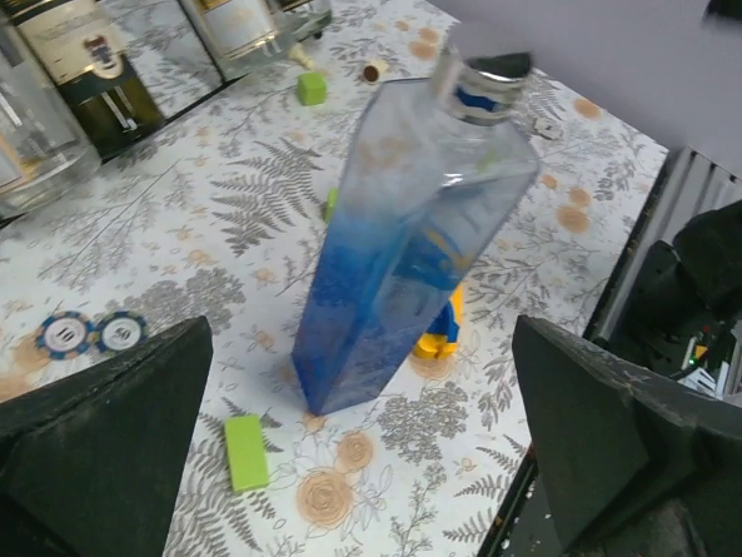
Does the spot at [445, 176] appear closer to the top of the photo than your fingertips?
Yes
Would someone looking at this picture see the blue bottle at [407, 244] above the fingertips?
Yes
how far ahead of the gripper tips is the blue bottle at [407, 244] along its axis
7.4 centimeters
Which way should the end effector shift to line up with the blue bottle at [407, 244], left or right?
Right
